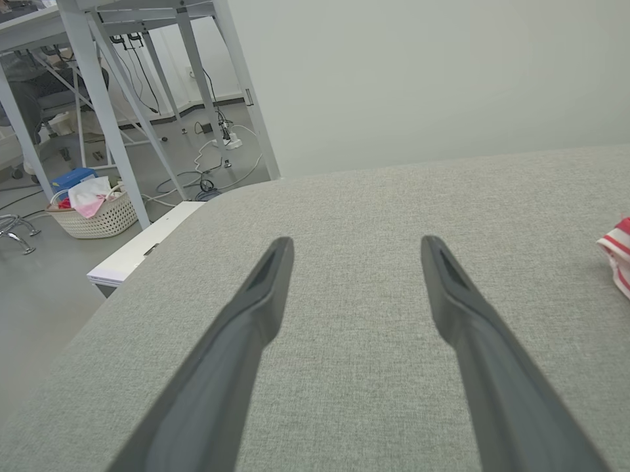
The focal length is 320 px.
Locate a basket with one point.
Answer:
(104, 212)

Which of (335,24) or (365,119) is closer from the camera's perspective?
(335,24)

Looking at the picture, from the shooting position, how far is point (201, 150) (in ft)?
6.77

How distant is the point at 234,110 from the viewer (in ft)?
8.95

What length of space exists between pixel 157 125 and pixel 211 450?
312.5cm

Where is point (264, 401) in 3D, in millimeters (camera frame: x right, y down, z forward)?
(-33, 109, 216)

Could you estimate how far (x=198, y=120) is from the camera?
2.65m

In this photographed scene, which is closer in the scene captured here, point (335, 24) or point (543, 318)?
point (543, 318)

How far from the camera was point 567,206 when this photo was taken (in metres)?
0.28

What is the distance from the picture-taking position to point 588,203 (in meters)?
0.28

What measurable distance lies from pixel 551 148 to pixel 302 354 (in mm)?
672

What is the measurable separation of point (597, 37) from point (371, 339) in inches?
25.80

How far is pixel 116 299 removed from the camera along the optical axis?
1.207 ft

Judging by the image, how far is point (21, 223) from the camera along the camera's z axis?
62.34 inches

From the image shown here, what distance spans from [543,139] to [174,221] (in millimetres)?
924

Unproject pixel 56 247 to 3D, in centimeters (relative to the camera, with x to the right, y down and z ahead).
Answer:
(-111.9, 4.9, 145.2)

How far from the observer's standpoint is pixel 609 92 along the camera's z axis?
1.700 feet

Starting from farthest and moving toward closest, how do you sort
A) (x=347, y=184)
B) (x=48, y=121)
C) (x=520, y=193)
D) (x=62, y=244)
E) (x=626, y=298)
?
1. (x=48, y=121)
2. (x=62, y=244)
3. (x=347, y=184)
4. (x=520, y=193)
5. (x=626, y=298)
